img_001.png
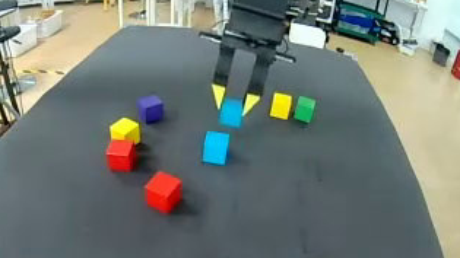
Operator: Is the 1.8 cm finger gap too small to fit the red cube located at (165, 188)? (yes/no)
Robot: yes
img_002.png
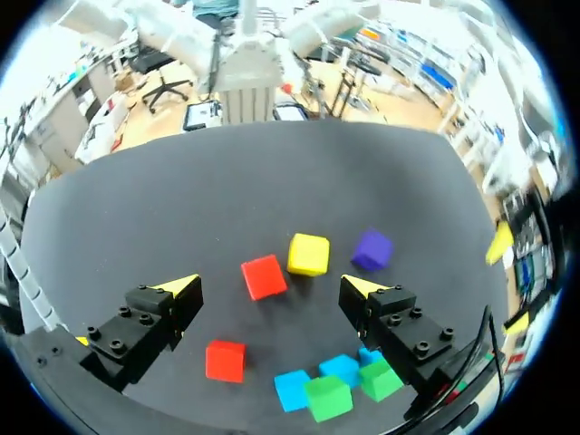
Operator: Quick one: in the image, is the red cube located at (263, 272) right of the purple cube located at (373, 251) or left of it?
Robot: left
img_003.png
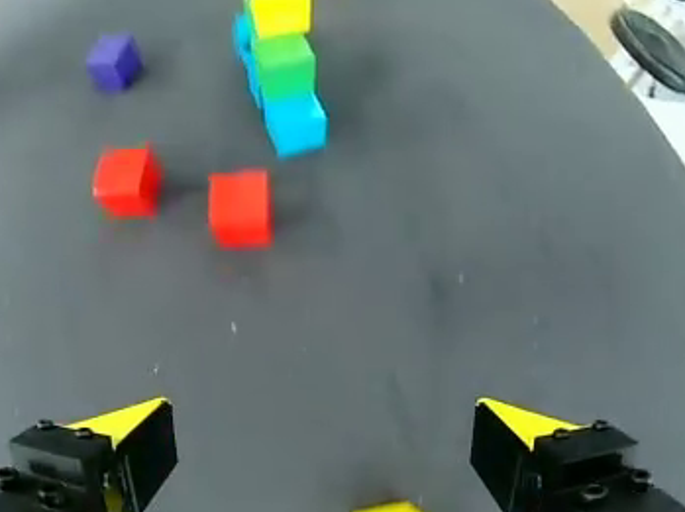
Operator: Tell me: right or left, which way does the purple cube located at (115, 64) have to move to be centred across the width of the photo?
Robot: right
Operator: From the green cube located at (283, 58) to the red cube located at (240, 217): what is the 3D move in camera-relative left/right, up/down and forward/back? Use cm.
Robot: 1.9 left / 8.7 down / 0.2 back
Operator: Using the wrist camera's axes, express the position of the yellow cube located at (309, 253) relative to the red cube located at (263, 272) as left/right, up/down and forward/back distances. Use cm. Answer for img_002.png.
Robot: 3.9 right / 1.4 up / 1.0 forward
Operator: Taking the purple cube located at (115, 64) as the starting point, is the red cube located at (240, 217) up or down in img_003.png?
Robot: down
